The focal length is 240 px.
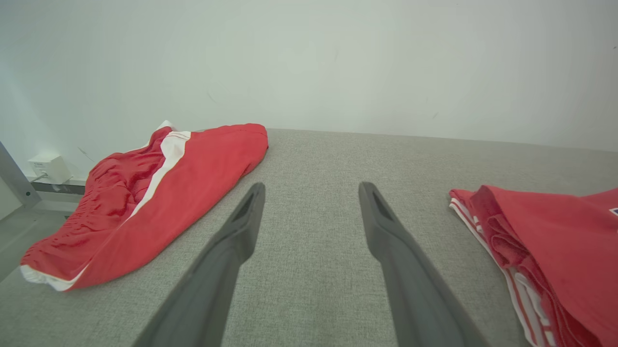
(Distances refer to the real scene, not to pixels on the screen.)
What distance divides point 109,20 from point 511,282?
865mm

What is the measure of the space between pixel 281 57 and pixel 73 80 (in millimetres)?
578

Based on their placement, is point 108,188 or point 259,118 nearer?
point 108,188

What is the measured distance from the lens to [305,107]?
604 mm

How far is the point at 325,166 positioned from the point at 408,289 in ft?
0.890

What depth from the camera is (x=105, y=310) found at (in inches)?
6.94

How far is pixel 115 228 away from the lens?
0.225 m

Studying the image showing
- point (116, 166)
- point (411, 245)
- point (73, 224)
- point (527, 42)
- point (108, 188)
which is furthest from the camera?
point (527, 42)

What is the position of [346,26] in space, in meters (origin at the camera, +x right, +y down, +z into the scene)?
(0.084, -0.348, 0.506)

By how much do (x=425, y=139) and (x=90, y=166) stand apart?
98.5cm

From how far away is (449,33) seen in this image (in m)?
0.498

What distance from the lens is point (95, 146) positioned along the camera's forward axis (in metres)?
0.701

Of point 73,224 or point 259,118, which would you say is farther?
point 259,118

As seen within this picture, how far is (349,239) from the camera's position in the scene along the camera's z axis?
22.8cm

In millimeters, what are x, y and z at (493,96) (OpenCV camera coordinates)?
(454, -217, 559)

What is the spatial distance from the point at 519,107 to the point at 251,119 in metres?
0.687

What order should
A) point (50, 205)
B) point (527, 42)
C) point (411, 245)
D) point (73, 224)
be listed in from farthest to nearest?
point (50, 205) → point (527, 42) → point (73, 224) → point (411, 245)

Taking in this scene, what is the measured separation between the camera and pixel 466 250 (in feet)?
0.713

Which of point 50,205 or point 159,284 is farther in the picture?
point 50,205

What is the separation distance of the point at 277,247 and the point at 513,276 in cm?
21.0

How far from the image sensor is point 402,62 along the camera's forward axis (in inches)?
21.08

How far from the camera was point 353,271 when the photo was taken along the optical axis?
0.203 m

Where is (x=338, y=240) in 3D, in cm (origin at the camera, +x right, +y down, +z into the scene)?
(2.9, 5.5, 22.7)
